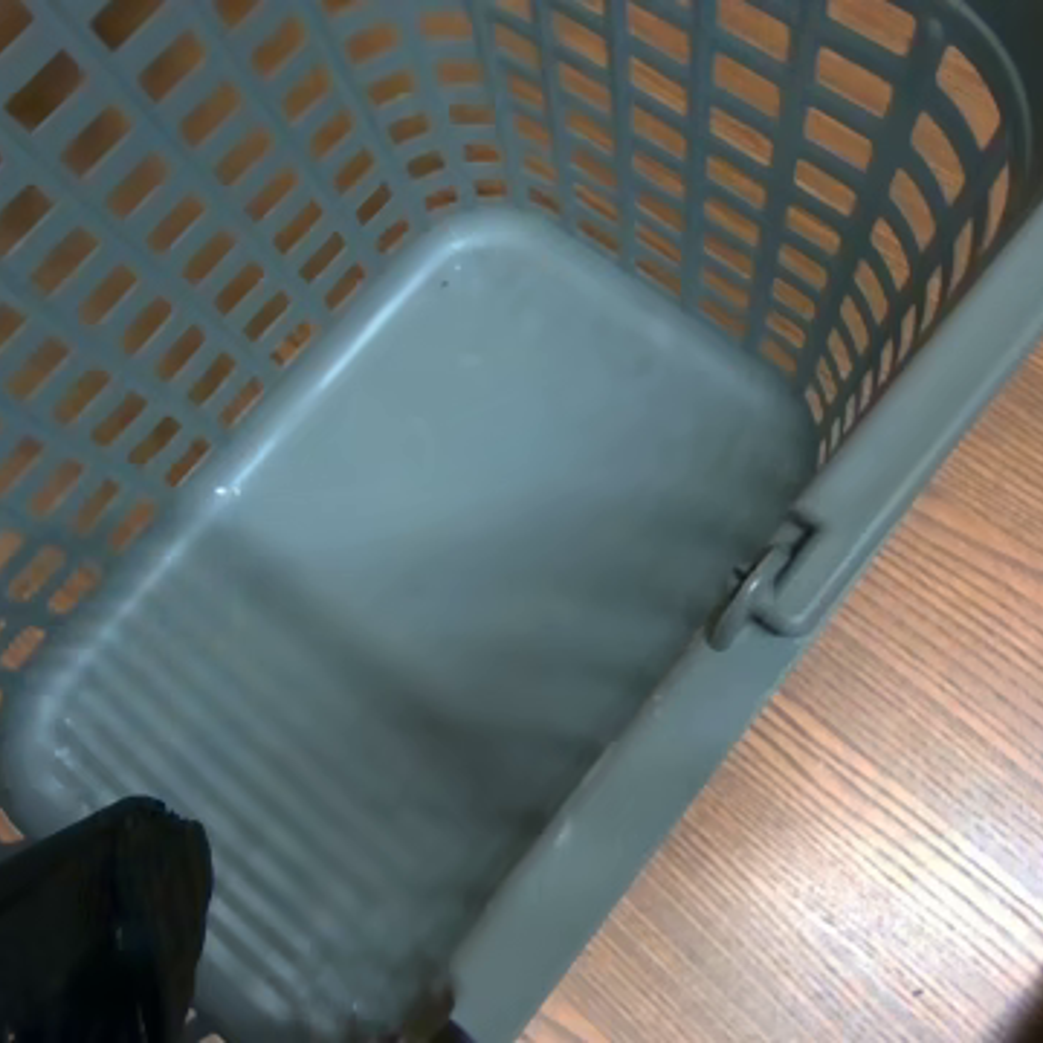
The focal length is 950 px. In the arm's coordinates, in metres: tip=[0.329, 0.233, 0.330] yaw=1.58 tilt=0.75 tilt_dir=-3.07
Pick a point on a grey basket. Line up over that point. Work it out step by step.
Grey basket: at (360, 363)
Going straight down, the gripper lands at: (654, 836)
Offset right in the image ≈ -0.151 m
Offset up in the image ≈ 0.209 m
Image right, in the arm's axes = (cos(yaw), sin(yaw)) = (cos(1.58), sin(1.58)) = (-0.009, 1.000)
Image up, in the arm's axes = (-sin(yaw), cos(yaw)) = (-1.000, -0.009)
Move = offset right × image right + offset up × image up = -0.151 × (-0.009, 1.000) + 0.209 × (-1.000, -0.009) = (-0.208, -0.153) m
Goal = tip + move = (0.329, 0.233) + (-0.208, -0.153) = (0.121, 0.080) m
Distance to move = √((-0.208)² + (-0.153)²) = 0.258 m
Lined up already (within 0.02 m)? 0.258 ≥ 0.02, so no
